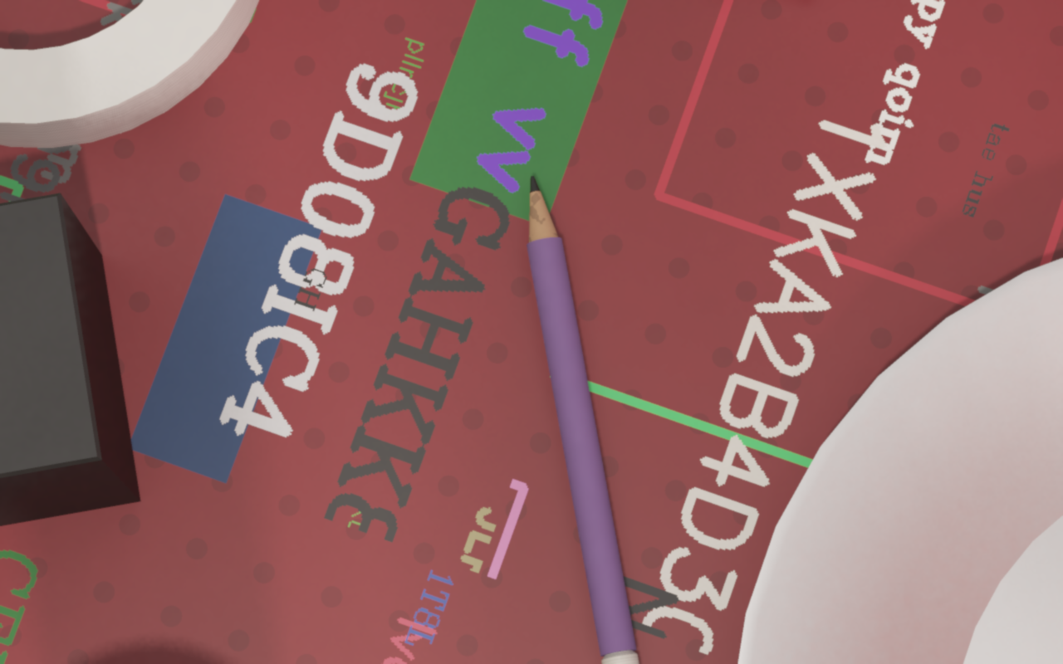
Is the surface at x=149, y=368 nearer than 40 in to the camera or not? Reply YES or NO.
YES

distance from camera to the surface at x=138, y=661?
31.2 in

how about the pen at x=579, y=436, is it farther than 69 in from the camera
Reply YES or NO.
NO

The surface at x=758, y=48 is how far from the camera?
32.1 in

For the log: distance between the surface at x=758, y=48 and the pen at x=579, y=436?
4.1 in

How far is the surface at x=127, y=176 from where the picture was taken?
32.0 in

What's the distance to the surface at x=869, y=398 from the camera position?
30.7 in

